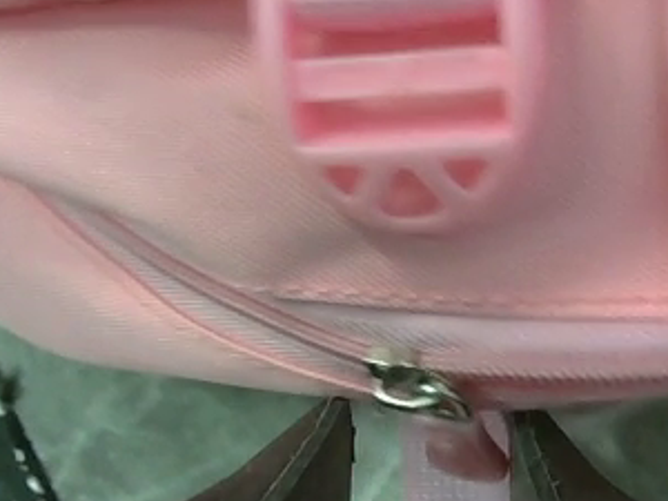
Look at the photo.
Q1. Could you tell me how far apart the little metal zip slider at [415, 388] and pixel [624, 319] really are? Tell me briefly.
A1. The distance from the little metal zip slider at [415, 388] to pixel [624, 319] is 3.3 cm.

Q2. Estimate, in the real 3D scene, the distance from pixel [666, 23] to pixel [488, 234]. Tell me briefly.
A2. Measured in 3D, the distance from pixel [666, 23] to pixel [488, 234] is 3.1 cm.

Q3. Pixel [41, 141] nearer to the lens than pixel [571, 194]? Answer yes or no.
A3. No.

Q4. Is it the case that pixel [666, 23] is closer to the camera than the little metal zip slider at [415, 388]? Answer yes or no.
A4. Yes.

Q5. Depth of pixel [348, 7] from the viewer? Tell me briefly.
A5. The z-distance from the camera to pixel [348, 7] is 9.7 cm.

